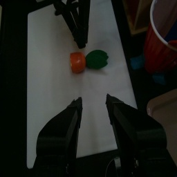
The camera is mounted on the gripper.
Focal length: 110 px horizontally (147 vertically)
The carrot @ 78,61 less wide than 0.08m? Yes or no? Yes
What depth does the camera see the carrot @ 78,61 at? Approximately 26.3cm
